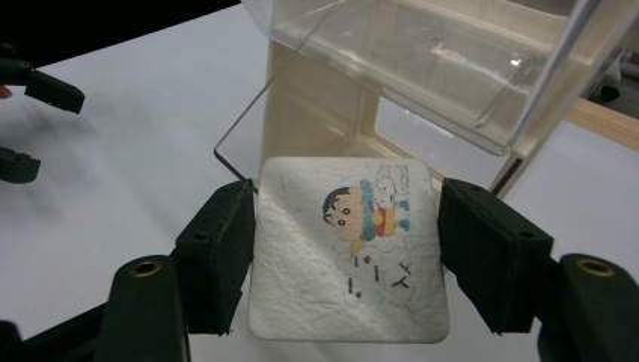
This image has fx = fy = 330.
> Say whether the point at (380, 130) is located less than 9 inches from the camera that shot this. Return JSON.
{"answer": false}
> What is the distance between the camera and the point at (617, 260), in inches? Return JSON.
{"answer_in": 9.0}
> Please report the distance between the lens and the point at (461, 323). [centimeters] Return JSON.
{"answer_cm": 19.8}
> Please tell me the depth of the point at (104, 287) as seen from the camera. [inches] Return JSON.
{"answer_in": 8.2}
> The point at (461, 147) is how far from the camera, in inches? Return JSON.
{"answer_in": 11.9}
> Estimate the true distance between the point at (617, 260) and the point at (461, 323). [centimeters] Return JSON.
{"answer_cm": 13.0}
